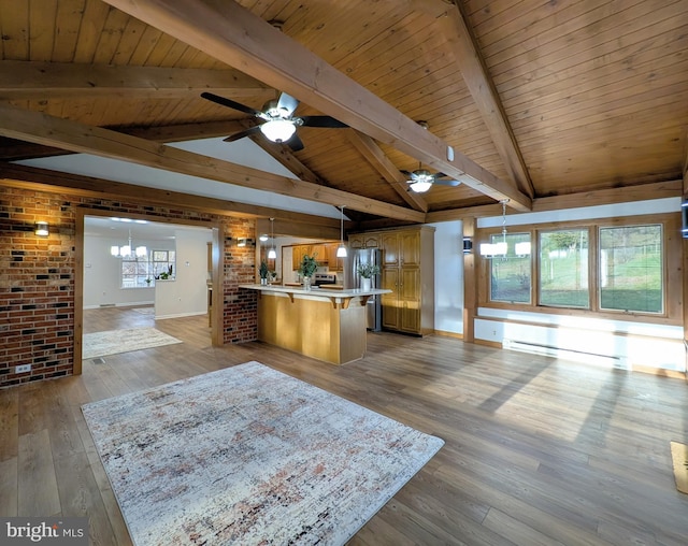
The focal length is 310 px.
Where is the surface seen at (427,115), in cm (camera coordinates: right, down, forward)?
(117, -221, 431)

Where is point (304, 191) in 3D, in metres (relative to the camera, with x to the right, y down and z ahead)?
(-0.59, -1.22, 4.61)

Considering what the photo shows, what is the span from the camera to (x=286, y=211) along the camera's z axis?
6.37 m

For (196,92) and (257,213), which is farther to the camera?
(257,213)

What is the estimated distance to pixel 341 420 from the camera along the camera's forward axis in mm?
2895

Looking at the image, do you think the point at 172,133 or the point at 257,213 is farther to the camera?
the point at 257,213

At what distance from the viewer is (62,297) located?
419 centimetres

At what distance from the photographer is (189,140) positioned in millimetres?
4793

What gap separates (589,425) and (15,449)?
489 cm

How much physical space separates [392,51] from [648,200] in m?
4.28

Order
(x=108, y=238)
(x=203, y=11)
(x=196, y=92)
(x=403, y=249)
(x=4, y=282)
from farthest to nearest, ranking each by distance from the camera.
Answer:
1. (x=108, y=238)
2. (x=403, y=249)
3. (x=4, y=282)
4. (x=196, y=92)
5. (x=203, y=11)

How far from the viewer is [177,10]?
129 cm

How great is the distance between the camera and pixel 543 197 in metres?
5.35

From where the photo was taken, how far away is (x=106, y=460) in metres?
2.31

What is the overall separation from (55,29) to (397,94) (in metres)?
3.39

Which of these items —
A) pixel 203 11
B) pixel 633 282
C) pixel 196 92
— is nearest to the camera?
pixel 203 11

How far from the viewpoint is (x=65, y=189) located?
4.00 m

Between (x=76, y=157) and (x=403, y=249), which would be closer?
(x=76, y=157)

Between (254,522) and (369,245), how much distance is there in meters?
5.95

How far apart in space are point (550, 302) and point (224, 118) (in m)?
6.24

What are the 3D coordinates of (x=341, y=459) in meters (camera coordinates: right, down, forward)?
(-0.02, 1.41, 2.32)

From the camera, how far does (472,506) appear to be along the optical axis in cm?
188

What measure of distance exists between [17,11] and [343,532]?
137 inches
